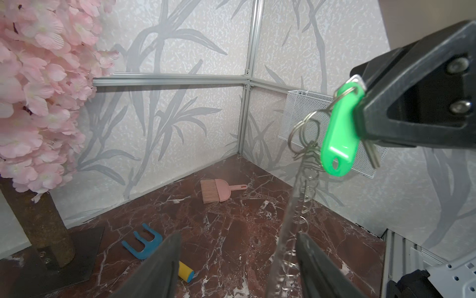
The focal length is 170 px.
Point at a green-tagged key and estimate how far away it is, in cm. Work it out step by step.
Pixel: (339, 147)
Opposite edges: (332, 175), (357, 83)
Apparent span = sqrt((357 - 332)**2 + (175 - 83)**2) = 95 px
Real span ~ 4.8 cm
Distance = focal length * real span / apparent span = 170 * 4.8 / 95 = 8.6 cm
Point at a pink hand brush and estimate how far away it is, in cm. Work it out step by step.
Pixel: (217, 189)
Opposite edges: (202, 192), (247, 186)
Apparent span = sqrt((247 - 202)**2 + (192 - 186)**2) = 45 px
Real span ~ 19.2 cm
Distance = focal length * real span / apparent span = 170 * 19.2 / 45 = 72.5 cm
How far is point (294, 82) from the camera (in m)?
0.725
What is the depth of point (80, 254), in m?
0.426
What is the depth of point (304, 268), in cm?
8.3
